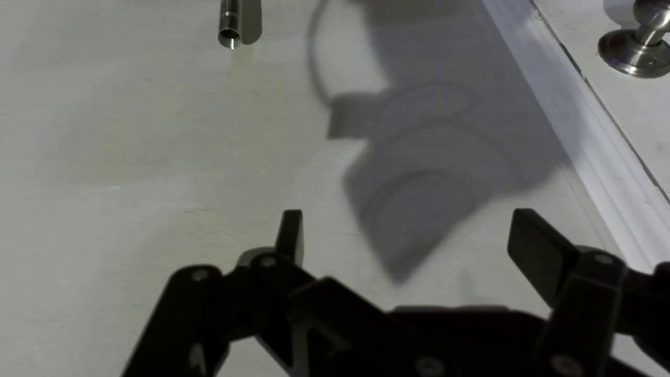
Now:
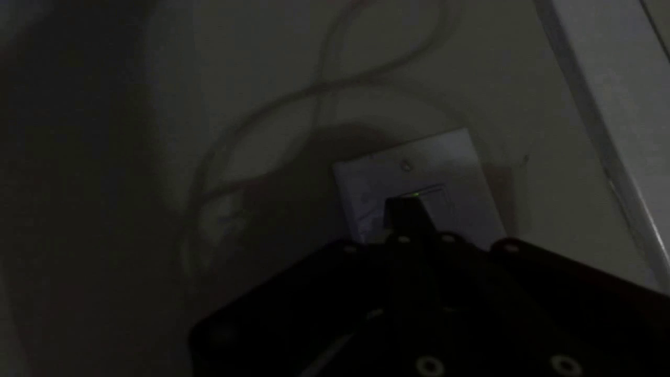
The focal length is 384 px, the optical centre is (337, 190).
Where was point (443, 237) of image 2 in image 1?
on the gripper
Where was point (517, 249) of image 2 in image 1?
on the gripper
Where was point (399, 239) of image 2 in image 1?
on the gripper
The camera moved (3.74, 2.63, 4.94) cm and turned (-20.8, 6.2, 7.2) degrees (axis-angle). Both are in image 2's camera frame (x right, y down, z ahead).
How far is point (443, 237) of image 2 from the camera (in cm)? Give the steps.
In image 1: it moves with the camera, so can't triangulate
Estimated depth ~ 13.0 cm
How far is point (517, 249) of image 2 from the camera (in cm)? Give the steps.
In image 1: it moves with the camera, so can't triangulate
Estimated depth ~ 11.9 cm
